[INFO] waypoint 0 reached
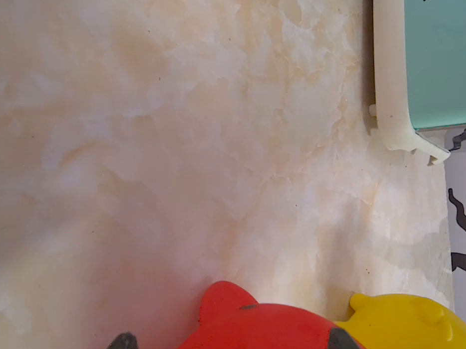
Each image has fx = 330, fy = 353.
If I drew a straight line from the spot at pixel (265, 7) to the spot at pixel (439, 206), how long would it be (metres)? 0.477 meters.
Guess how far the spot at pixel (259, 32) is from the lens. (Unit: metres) 0.214 meters.
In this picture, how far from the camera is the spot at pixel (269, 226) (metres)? 0.221 meters.
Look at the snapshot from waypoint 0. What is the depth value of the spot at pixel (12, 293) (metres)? 0.114 meters.
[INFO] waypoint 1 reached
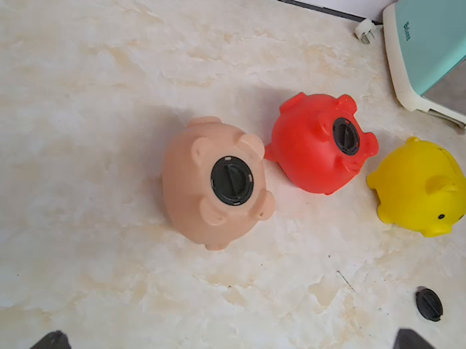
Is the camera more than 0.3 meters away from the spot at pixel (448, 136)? Yes.
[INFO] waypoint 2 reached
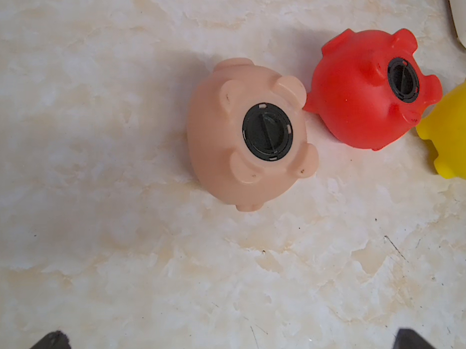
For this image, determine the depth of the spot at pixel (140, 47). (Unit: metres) 0.361 meters.
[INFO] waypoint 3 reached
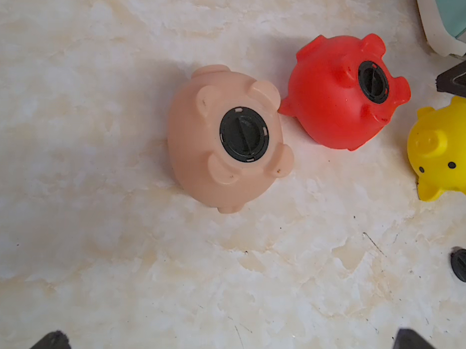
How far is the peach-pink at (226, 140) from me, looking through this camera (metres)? 0.263 meters.
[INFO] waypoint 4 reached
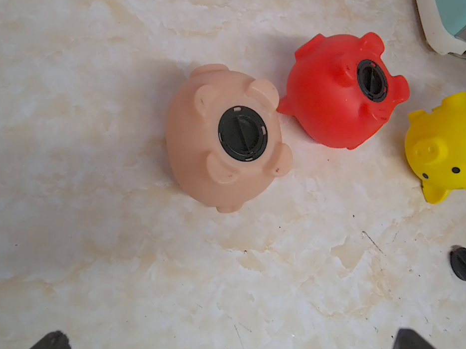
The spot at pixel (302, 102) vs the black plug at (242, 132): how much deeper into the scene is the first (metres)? 0.083 meters.
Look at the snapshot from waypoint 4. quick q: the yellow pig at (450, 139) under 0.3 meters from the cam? No.
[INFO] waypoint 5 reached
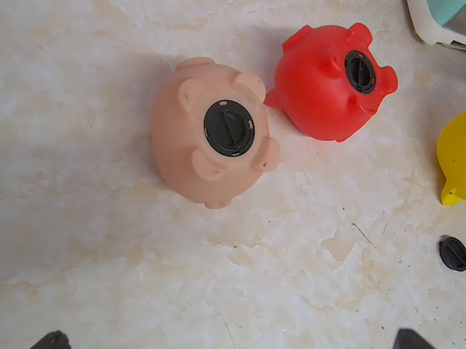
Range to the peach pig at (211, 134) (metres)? 0.257 meters.
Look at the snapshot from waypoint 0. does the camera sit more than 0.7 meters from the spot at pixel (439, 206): No.
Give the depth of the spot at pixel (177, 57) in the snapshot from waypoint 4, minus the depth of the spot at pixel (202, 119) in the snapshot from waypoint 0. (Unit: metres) 0.214 meters.
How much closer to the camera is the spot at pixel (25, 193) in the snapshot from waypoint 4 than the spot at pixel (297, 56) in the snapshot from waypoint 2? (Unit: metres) 0.128 meters.
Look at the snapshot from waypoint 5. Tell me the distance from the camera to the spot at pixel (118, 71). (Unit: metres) 0.355 meters.
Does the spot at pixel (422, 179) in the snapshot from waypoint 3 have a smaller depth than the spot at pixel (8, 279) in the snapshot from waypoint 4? No.
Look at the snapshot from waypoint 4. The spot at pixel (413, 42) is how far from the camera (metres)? 0.539 meters.
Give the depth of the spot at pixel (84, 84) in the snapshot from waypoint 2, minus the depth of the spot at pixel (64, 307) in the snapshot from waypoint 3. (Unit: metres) 0.056 meters.
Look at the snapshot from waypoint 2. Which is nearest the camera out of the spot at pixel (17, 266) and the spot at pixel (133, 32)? The spot at pixel (17, 266).
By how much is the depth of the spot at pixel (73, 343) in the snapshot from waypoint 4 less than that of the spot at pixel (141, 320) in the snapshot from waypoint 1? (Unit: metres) 0.053 meters.
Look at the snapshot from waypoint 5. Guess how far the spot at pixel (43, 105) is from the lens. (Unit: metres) 0.318 meters.
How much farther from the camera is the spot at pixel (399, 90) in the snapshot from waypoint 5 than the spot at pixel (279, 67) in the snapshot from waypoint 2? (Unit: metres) 0.080 meters.
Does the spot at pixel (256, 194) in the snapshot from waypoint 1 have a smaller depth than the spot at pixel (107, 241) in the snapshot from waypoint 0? No.
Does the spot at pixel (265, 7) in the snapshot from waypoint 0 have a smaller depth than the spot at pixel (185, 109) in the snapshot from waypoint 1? Yes.
